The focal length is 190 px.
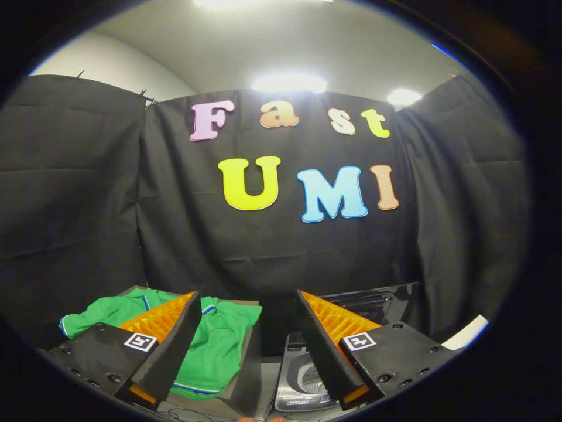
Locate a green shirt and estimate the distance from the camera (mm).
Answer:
[218, 340], 197 mm

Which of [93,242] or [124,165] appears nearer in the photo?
[93,242]

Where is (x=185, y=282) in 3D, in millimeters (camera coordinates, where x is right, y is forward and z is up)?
(-482, 825, -429)

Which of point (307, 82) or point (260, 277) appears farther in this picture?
point (307, 82)

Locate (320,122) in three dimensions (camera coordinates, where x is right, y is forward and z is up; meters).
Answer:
(0.254, 0.989, 0.594)

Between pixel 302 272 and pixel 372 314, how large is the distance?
55.9cm

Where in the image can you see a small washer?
(302,380)

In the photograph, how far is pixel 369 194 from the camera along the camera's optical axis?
0.969 m

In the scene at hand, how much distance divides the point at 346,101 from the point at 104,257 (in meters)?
1.720

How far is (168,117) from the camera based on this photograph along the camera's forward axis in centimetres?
79.2

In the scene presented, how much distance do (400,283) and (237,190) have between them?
1.252 meters

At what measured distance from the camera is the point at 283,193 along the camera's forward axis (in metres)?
0.944

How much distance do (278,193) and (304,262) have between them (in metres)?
0.420

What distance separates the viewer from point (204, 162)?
869 mm

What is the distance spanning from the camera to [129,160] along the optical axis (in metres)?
0.717

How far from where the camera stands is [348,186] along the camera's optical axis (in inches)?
37.72

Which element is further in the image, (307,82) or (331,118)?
(307,82)

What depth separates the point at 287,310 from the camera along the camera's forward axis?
0.904 m

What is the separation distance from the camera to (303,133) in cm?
97.8
